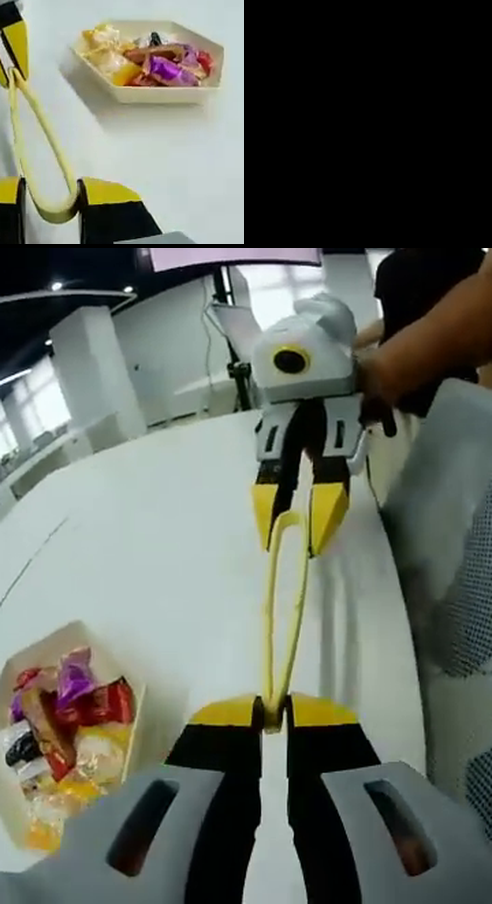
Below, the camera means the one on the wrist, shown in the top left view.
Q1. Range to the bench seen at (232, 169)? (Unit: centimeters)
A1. 21.3

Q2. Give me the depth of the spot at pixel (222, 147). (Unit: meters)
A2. 0.234

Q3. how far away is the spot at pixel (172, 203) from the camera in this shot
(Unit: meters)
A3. 0.187

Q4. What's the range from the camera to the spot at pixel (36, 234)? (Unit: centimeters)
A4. 15.5

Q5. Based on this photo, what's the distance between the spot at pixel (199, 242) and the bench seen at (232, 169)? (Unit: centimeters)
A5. 7.9

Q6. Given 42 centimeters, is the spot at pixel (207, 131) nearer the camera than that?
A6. Yes.

